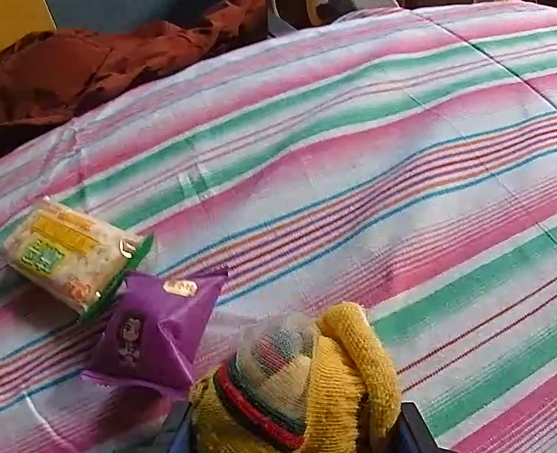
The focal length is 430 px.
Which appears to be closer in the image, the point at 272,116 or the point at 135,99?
the point at 272,116

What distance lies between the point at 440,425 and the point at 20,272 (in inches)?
9.25

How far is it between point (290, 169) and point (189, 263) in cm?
8.0

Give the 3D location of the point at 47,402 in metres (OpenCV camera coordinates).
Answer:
(-0.117, 0.083, 0.180)

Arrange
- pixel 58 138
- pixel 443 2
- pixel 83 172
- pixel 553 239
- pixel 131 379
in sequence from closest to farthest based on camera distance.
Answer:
pixel 131 379 < pixel 553 239 < pixel 83 172 < pixel 58 138 < pixel 443 2

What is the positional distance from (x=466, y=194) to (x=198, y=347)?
159 millimetres

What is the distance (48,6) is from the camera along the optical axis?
665 mm

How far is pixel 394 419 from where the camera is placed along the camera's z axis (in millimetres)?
101

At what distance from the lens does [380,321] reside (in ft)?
0.590

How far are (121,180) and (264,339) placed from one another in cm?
20.4

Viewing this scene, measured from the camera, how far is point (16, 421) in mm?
175

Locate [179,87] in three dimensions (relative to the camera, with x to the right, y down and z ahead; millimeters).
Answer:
(-80, -115, 334)

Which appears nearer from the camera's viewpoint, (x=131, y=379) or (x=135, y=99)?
(x=131, y=379)

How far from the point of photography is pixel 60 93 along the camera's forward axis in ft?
1.369

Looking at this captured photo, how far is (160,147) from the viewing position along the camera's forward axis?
0.941 feet

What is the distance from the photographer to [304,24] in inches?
45.52

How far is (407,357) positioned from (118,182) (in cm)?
20.8

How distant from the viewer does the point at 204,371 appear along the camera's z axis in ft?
0.590

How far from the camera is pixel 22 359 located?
19.8 centimetres

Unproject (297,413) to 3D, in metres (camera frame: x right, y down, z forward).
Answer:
(0.004, 0.044, 0.096)

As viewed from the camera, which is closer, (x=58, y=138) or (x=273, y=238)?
(x=273, y=238)

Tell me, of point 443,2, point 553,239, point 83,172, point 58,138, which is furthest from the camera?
point 443,2
